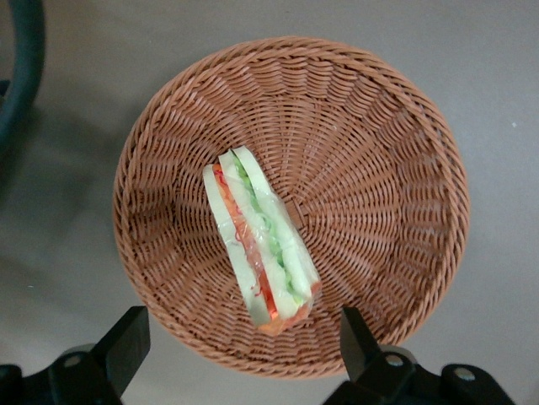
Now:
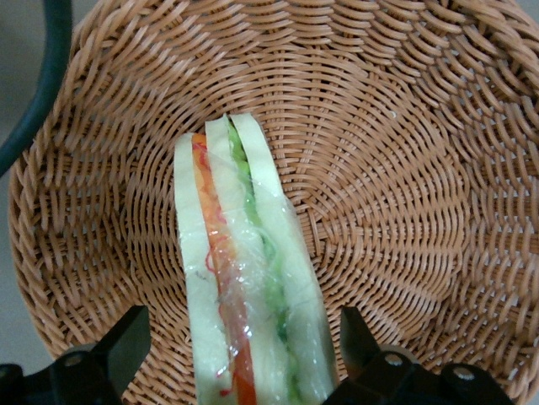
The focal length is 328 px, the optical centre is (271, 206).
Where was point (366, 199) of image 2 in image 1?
[328, 184]
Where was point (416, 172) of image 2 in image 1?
[357, 161]
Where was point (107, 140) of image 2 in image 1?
[160, 178]
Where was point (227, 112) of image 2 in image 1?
[230, 147]
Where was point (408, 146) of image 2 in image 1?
[348, 145]
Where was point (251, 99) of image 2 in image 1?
[243, 135]
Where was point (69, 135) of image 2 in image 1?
[141, 180]
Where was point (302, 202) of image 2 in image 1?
[288, 193]
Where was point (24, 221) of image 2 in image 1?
[126, 236]
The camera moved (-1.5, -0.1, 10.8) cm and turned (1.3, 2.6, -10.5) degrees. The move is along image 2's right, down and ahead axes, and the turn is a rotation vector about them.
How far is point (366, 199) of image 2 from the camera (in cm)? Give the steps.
In image 1: (328, 184)
Lens distortion: small
Without the rotation = (328, 184) rotated by (-1.3, -2.6, 10.5) degrees = (315, 201)
Disparity in x = 315 − 366 = -51 px
Pixels from centre = 315 − 271 = 44 px
Depth = (focal length × move right − pixels from centre × move ahead) ÷ disparity = (328 × (-1.5) − 44 × 10.8) ÷ (-51) = (-492 − 475.2) ÷ (-51) = -967.2 ÷ (-51) = 19.0 cm
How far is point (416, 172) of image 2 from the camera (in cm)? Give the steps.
In image 1: (357, 161)
Lens distortion: small
Without the rotation = (357, 161) rotated by (-1.3, -2.6, 10.5) degrees = (347, 184)
Disparity in x = 347 − 416 = -69 px
Pixels from centre = 347 − 271 = 76 px
Depth = (focal length × move right − pixels from centre × move ahead) ÷ disparity = (328 × (-1.5) − 76 × 10.8) ÷ (-69) = (-492 − 820.8) ÷ (-69) = -1312.8 ÷ (-69) = 19.0 cm
